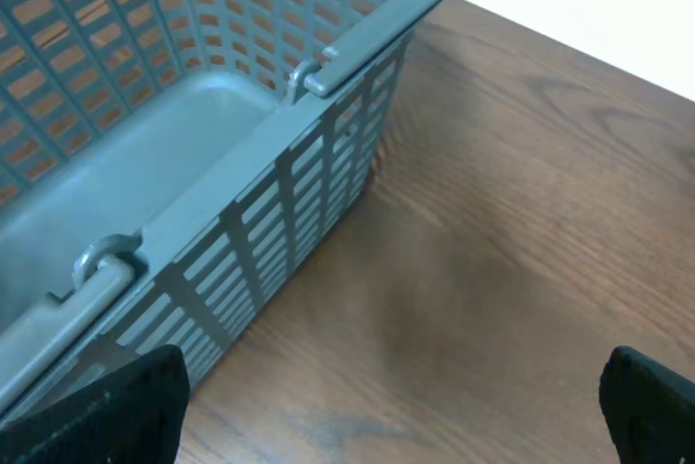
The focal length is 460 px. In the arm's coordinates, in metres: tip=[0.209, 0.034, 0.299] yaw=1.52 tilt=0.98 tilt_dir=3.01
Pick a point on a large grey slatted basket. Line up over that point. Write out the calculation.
Large grey slatted basket: pixel (185, 158)
Where the gripper would land: (340, 442)
Gap right in the image ≈ -0.171 m
Gap up in the image ≈ 0.250 m
Image right, in the arm's axes = (cos(yaw), sin(yaw)) = (cos(1.52), sin(1.52)) = (0.051, 0.999)
Image up, in the arm's axes = (-sin(yaw), cos(yaw)) = (-0.999, 0.051)
Move = gap right · image right + gap up · image up = -0.171 · (0.051, 0.999) + 0.250 · (-0.999, 0.051) = (-0.258, -0.158) m
New position = tip + move = (0.209, 0.034) + (-0.258, -0.158) = (-0.049, -0.124) m
Distance to move = √((-0.258)² + (-0.158)²) = 0.303 m
Lined up before the move (within 0.02 m)? 0.303 ≥ 0.02, so no
